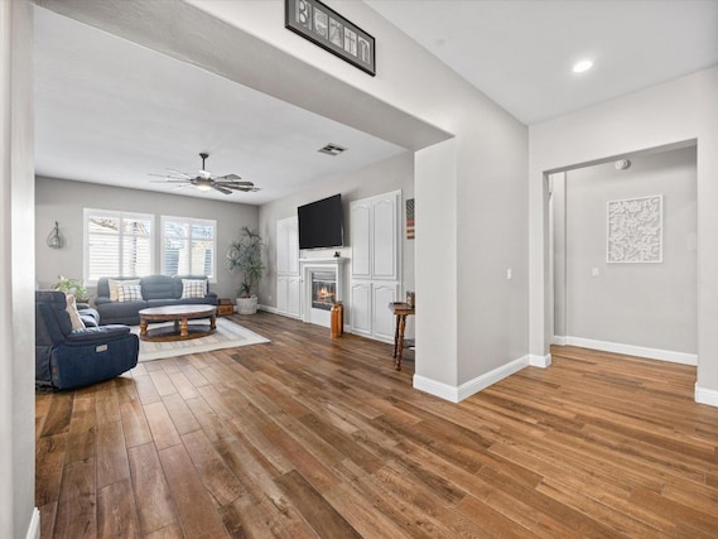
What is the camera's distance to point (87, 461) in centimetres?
197

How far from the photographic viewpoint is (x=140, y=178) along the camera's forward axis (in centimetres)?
627

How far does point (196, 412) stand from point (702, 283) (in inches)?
169

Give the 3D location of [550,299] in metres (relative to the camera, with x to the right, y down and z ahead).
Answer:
(2.41, 0.38, 3.87)

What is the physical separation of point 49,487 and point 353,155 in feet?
14.8

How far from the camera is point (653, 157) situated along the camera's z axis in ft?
12.3

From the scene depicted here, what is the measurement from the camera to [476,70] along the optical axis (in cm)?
265

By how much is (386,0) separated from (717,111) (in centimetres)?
284

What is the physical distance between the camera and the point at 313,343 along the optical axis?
4765 mm

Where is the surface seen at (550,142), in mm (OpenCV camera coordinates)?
(2140, -1415, 3441)

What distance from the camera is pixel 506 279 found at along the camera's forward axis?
3.29m

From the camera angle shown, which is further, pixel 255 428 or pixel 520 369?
pixel 520 369

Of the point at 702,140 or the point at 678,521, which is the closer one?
the point at 678,521

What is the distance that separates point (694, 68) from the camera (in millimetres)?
2516

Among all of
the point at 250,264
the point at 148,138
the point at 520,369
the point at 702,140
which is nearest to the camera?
the point at 702,140

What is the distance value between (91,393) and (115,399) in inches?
14.7

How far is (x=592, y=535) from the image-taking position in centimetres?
131

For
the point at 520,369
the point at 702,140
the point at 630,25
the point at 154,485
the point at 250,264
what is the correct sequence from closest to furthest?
the point at 154,485
the point at 630,25
the point at 702,140
the point at 520,369
the point at 250,264

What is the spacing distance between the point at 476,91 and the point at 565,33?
2.71 feet

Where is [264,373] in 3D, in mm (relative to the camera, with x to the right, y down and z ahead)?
(-1004, 1111, 3462)

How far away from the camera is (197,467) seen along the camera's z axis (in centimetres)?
188

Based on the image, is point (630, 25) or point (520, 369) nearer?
point (630, 25)

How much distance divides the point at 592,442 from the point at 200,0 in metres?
3.24
